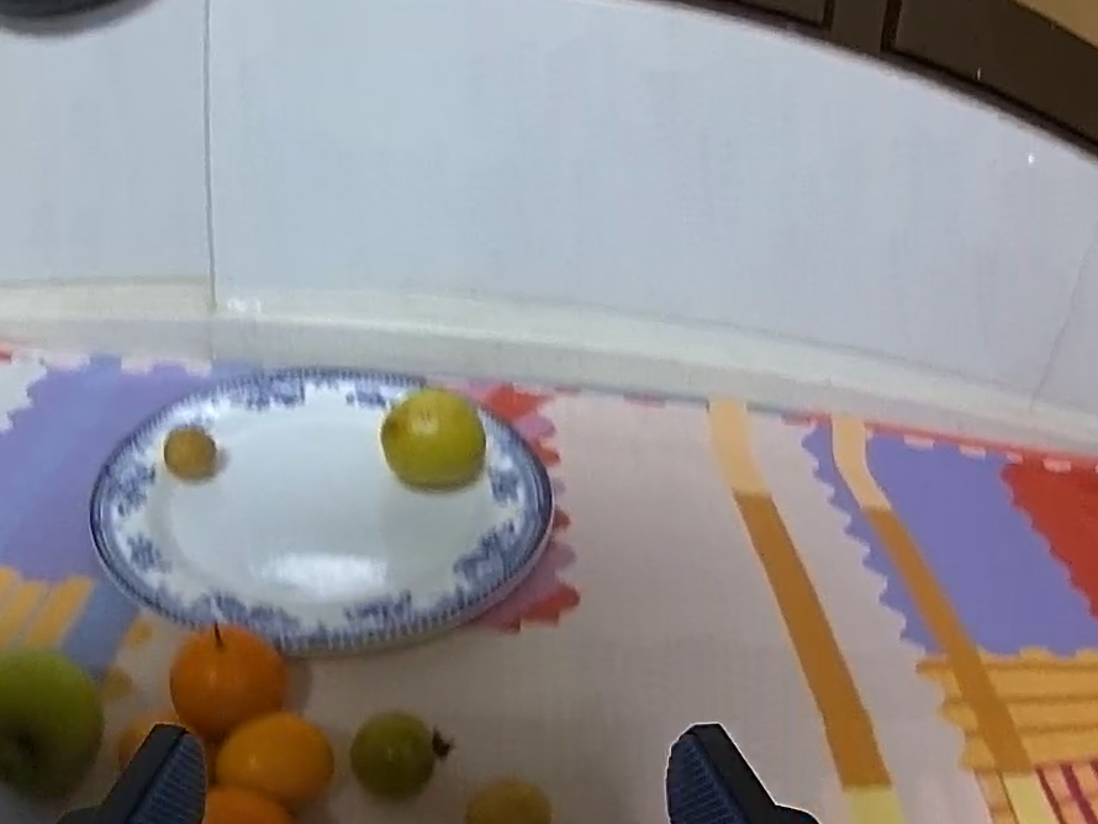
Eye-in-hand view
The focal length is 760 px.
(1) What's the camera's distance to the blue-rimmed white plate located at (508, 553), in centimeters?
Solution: Roughly 32.6cm
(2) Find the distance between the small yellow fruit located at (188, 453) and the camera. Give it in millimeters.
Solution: Roughly 359mm
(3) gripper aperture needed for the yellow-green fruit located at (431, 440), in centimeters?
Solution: Roughly 5.1cm
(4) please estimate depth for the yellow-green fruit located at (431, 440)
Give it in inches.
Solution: Roughly 13.8in
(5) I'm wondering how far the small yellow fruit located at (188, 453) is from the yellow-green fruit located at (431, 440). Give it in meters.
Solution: Roughly 0.120m
